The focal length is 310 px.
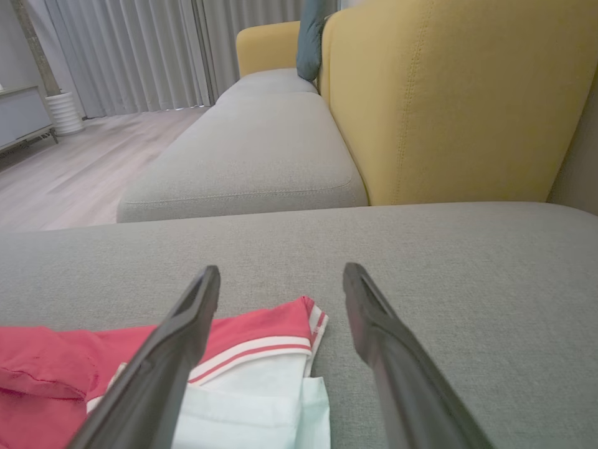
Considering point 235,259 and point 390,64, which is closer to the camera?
point 235,259

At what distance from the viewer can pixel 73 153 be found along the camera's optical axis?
2329 mm

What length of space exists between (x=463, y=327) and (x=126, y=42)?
4.191m

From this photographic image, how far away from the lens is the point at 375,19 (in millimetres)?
663

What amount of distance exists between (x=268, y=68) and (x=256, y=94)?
129.0 cm

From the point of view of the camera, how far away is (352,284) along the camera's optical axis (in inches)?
3.94

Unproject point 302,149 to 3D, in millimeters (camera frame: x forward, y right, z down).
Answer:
(771, 7, -183)

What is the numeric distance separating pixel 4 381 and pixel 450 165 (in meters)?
0.628

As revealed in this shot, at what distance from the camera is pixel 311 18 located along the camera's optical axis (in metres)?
1.635

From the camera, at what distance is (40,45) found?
106.98 inches

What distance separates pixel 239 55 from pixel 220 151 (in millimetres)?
2263

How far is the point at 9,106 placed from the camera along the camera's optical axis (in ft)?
7.185

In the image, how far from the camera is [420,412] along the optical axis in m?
0.059

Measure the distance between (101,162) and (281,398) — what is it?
237.6cm

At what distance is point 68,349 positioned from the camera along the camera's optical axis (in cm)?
22.5

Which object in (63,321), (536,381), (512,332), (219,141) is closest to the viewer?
(536,381)

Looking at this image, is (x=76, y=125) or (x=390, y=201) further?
(x=76, y=125)

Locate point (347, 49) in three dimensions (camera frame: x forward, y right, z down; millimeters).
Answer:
(969, 145, -523)

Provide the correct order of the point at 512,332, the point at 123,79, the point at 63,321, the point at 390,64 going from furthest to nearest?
1. the point at 123,79
2. the point at 390,64
3. the point at 63,321
4. the point at 512,332

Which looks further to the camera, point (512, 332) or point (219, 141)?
point (219, 141)

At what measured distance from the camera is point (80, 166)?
2.026m

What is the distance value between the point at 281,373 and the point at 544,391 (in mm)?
185

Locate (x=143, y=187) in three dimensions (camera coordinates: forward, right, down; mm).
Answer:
(670, -347, -83)
